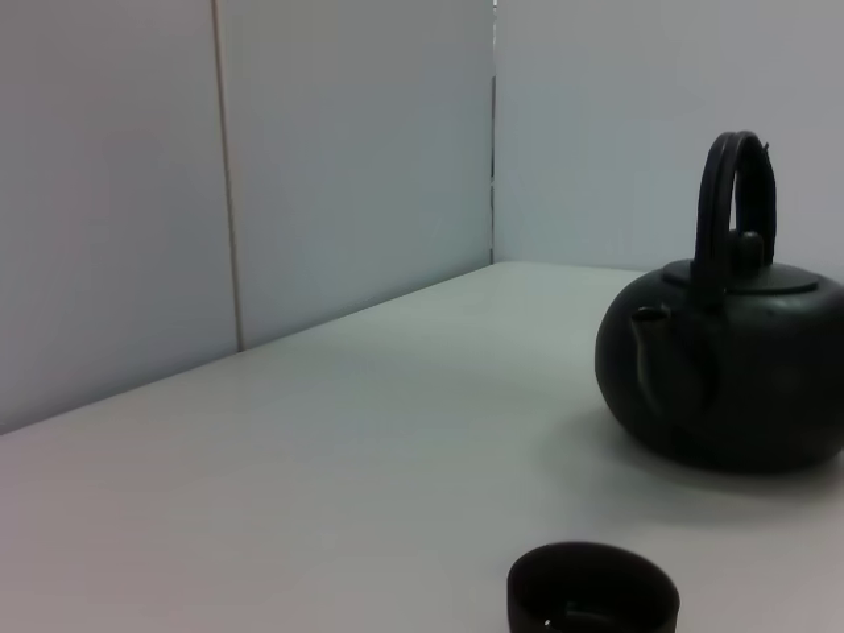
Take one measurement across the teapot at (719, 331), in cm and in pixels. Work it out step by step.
True size ≈ 15.4 cm
Edges: (719, 137), (719, 470)
Size in the image = 470 - 137 = 333 px
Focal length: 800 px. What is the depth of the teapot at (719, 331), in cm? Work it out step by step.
Depth = focal length × true size / size in the image = 800 × 15.4 / 333 = 37.0 cm
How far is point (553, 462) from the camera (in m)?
0.400
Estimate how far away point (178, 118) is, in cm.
52.7
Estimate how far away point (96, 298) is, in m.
0.494
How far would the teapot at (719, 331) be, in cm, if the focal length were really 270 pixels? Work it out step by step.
Depth = focal length × true size / size in the image = 270 × 15.4 / 333 = 12.5 cm
